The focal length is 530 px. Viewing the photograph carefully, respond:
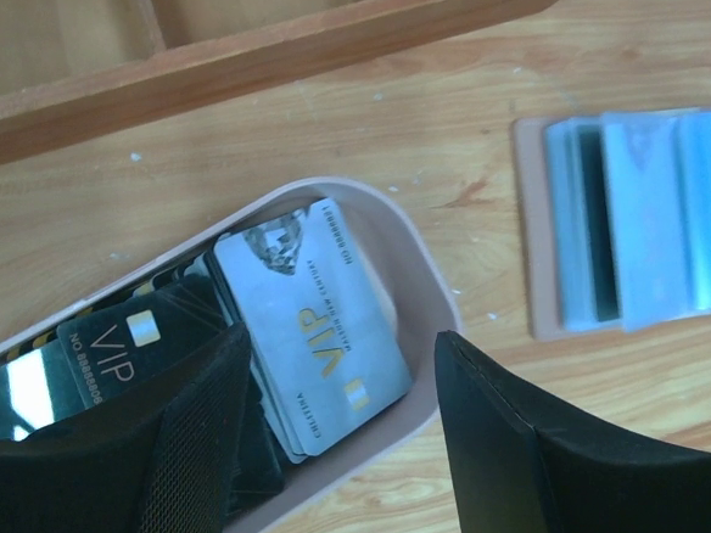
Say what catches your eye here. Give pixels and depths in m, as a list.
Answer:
- card holder [671,211]: 0.249 m
- tray [432,278]: 0.199 m
- credit cards [307,303]: 0.198 m

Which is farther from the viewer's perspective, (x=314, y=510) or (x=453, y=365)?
(x=314, y=510)

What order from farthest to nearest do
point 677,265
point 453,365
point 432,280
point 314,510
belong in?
1. point 677,265
2. point 314,510
3. point 432,280
4. point 453,365

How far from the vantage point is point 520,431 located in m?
0.080

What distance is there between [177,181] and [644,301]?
0.684 feet

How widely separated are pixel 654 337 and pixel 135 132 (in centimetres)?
26.1

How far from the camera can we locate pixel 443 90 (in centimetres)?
23.8

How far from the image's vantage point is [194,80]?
18.0cm

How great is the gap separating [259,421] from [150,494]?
0.121 metres

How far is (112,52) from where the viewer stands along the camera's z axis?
0.202 meters

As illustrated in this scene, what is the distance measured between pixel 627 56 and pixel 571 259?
0.355ft

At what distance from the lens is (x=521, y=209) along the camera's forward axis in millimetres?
246

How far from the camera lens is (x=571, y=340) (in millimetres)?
254

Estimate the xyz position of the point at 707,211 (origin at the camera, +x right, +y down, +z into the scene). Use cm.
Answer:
(17.2, -2.7, 25.9)

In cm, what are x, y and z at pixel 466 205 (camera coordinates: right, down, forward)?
(5.1, -2.8, 24.1)

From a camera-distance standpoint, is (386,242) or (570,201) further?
(570,201)

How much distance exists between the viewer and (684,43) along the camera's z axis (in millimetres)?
268

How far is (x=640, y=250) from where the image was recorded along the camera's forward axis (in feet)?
0.767
